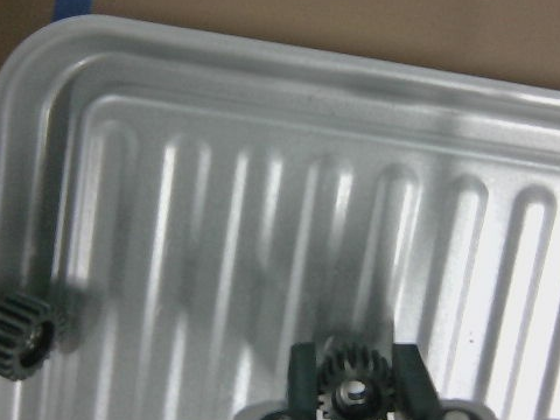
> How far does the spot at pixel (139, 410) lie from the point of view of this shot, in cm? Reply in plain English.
Relative to the camera, the spot at pixel (139, 410) sits at a depth of 16.6 cm.
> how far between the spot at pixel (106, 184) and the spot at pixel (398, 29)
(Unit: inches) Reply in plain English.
In the real scene, the spot at pixel (106, 184) and the spot at pixel (398, 29) are separated by 3.7 in, point to point.
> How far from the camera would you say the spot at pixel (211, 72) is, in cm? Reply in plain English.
The distance between the lens and the spot at pixel (211, 72) is 14.9 cm.
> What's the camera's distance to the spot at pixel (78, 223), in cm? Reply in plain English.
The spot at pixel (78, 223) sits 15.8 cm from the camera.
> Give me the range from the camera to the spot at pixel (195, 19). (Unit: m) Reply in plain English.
The distance from the camera to the spot at pixel (195, 19) is 0.151 m.
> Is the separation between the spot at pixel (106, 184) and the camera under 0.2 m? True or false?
true
